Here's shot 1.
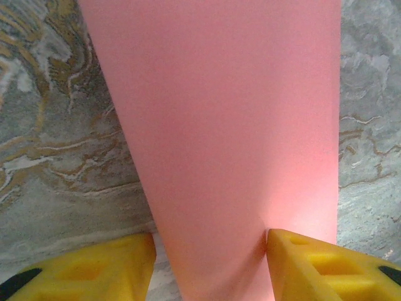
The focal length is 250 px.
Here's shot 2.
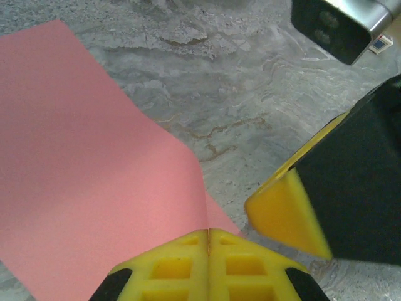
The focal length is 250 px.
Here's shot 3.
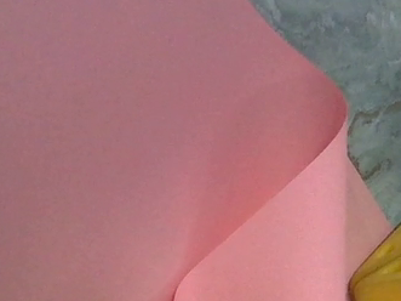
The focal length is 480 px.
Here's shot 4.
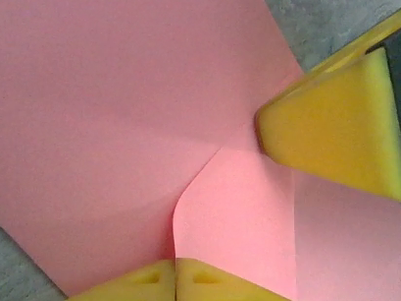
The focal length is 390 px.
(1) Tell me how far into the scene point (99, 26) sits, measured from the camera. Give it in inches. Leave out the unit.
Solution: 3.4
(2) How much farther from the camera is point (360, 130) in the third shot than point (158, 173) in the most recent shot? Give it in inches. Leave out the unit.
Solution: 1.9
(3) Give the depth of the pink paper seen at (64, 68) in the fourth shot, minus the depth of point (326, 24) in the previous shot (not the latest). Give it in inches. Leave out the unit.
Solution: -2.4
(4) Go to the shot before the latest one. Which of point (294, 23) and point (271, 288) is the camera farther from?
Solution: point (294, 23)
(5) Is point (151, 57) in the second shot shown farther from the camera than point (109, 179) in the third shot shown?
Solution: Yes
